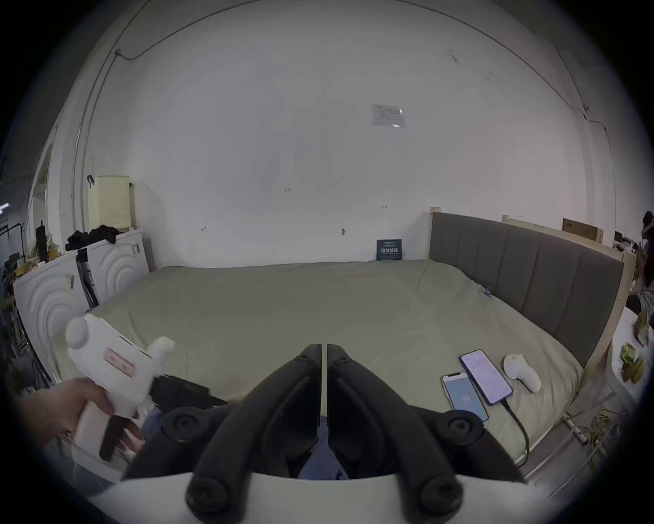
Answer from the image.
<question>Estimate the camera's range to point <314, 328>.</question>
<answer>54.8 centimetres</answer>
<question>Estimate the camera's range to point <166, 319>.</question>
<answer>54.0 centimetres</answer>
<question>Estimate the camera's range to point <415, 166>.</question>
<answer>109.9 centimetres</answer>
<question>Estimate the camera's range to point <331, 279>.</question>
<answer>89.8 centimetres</answer>
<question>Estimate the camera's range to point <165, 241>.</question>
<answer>120.0 centimetres</answer>
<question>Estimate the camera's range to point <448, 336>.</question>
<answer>44.8 centimetres</answer>
